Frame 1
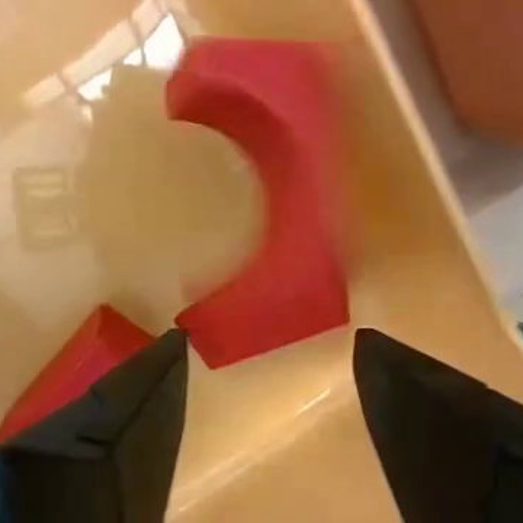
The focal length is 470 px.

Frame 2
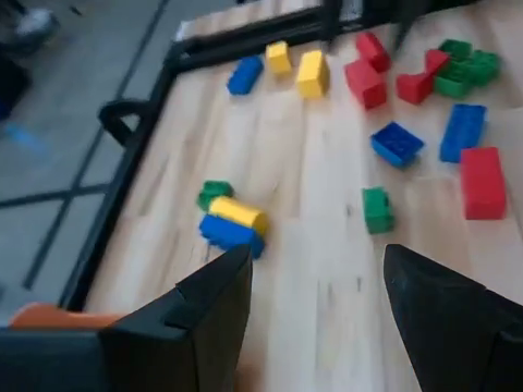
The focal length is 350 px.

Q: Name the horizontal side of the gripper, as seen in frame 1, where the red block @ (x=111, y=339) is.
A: left
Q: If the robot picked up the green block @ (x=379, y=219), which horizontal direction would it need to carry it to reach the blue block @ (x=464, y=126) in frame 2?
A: right
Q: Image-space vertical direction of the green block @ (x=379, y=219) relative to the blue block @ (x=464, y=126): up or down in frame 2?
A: down
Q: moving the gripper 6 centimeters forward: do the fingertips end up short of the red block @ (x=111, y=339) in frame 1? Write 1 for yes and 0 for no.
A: 0
